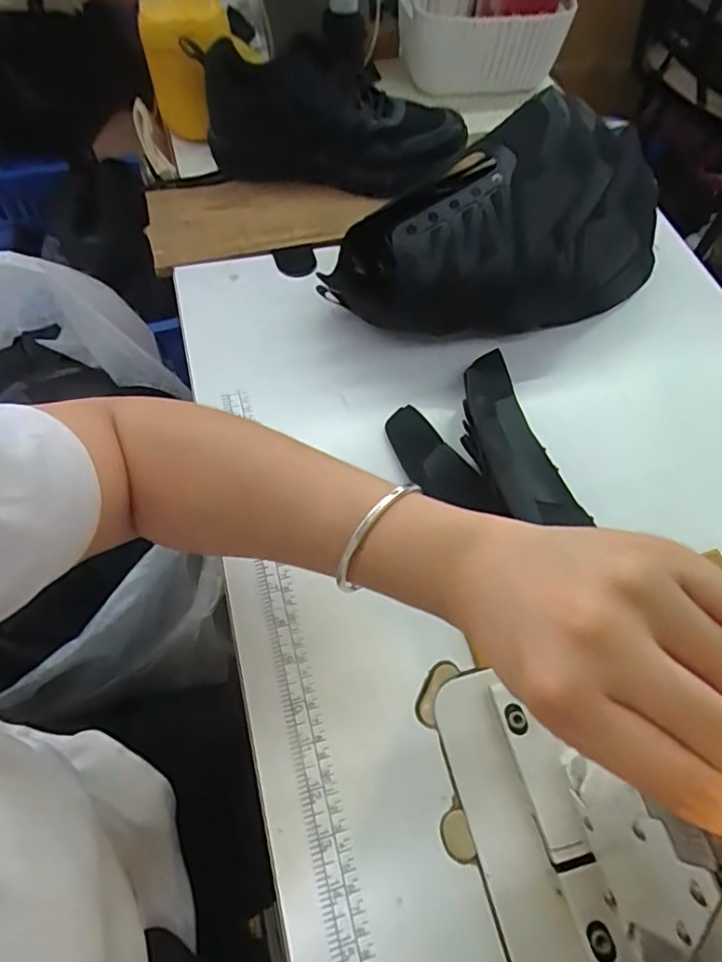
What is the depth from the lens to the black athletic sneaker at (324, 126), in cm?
60.0
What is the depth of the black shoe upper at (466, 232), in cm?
48.8
